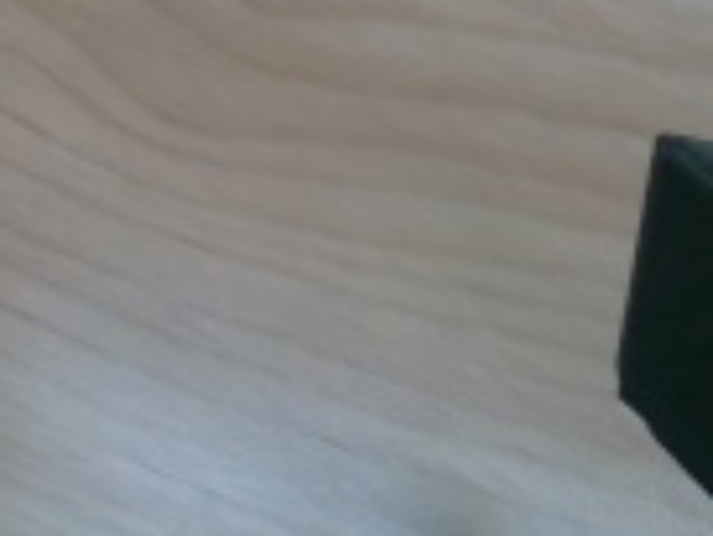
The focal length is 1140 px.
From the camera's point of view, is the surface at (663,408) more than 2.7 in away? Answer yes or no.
Yes.

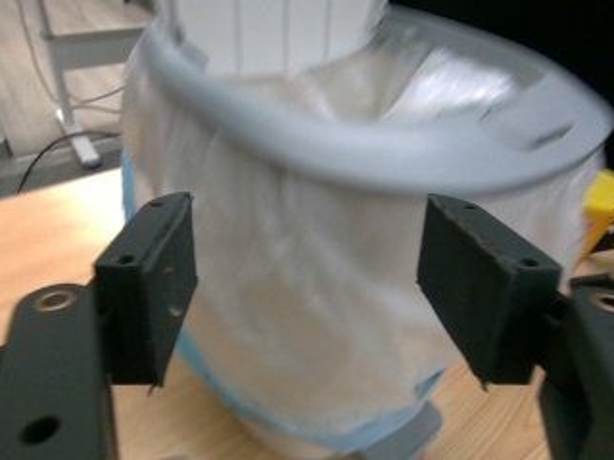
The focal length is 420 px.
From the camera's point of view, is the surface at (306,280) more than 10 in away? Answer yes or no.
No.

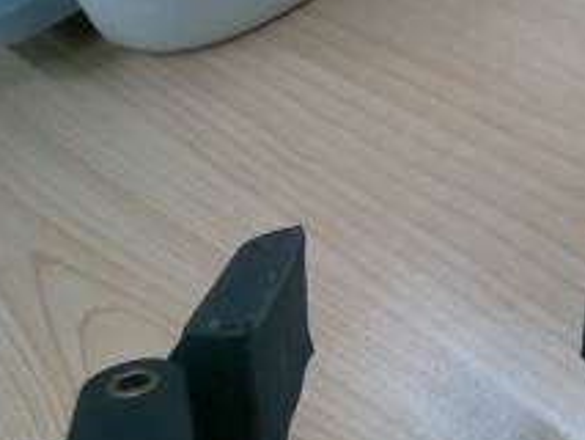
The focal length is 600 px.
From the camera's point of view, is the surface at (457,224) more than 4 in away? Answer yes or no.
Yes.

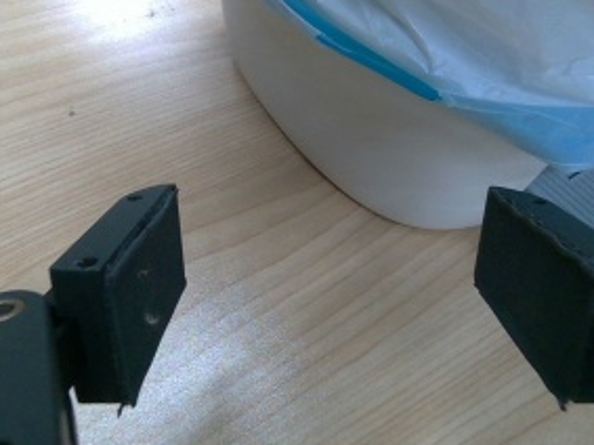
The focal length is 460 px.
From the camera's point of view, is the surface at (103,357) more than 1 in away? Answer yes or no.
Yes.

